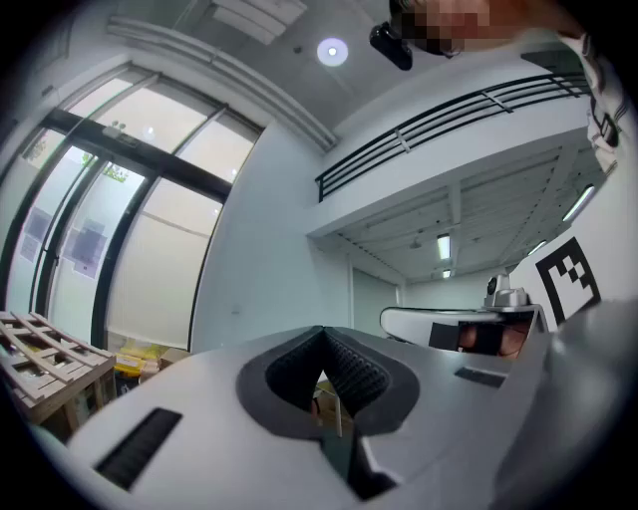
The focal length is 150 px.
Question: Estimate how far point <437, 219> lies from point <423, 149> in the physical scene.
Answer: 1.2 m

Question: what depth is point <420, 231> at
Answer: 2.4 m.

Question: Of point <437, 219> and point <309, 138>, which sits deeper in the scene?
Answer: point <309, 138>

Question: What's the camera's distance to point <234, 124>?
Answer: 2.0 m, roughly.

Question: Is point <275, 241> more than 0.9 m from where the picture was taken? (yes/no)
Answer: yes

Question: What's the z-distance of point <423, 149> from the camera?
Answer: I'd say 1.2 m.

